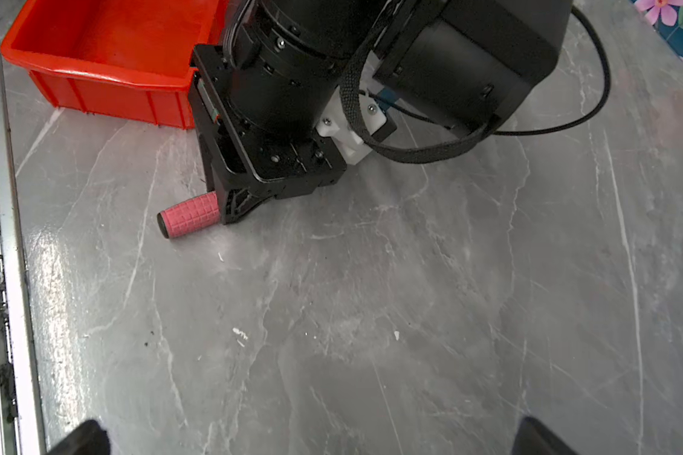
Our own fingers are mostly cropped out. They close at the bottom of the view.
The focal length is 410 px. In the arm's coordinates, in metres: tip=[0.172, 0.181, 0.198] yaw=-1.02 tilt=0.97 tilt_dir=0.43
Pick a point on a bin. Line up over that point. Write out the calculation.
Bin: at (139, 1)
Spot straight below the gripper: (242, 451)
Error right in the image: about -0.124 m
Error up in the image: about 0.361 m
Image right, in the arm's axes = (cos(yaw), sin(yaw)) = (cos(-1.02), sin(-1.02)) = (0.523, -0.852)
Image up, in the arm's axes = (-sin(yaw), cos(yaw)) = (0.852, 0.523)
Move = error right * image right + error up * image up = -0.124 * (0.523, -0.852) + 0.361 * (0.852, 0.523) = (0.243, 0.294) m
New position = tip + move = (0.172, 0.181) + (0.243, 0.294) = (0.415, 0.475) m
Length of the move = sqrt(0.243^2 + 0.294^2) = 0.381 m
Lined up to begin with (within 0.02 m)? 0.381 >= 0.02, so no
